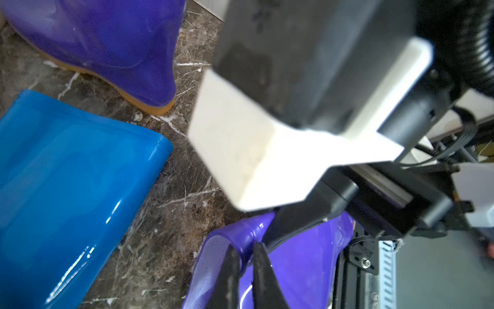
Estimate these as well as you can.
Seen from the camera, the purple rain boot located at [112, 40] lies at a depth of seventeen centimetres.
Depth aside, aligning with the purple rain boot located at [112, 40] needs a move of thirteen centimetres to the left and eleven centimetres up.
